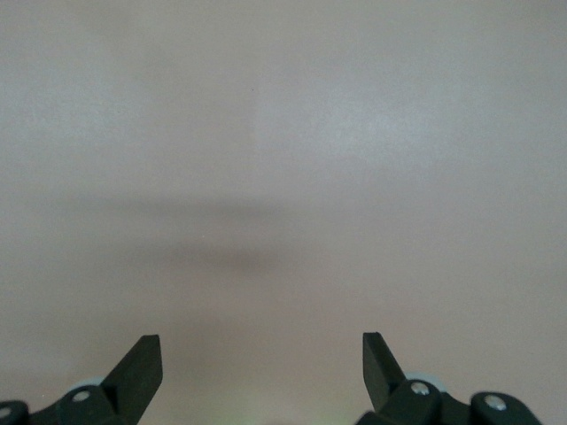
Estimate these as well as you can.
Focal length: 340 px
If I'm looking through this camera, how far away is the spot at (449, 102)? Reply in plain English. The distance from the camera to the spot at (449, 102) is 0.574m.
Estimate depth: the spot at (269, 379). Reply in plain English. From where the picture was taken, the spot at (269, 379) is about 0.671m away.
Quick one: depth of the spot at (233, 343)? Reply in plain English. The spot at (233, 343) sits 0.665m from the camera.
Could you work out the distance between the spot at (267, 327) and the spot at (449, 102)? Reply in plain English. The real-world distance between the spot at (267, 327) and the spot at (449, 102) is approximately 0.517m.
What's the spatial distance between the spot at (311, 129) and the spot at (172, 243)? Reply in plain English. The real-world distance between the spot at (311, 129) and the spot at (172, 243) is approximately 0.330m.
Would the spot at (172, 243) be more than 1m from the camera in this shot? No.
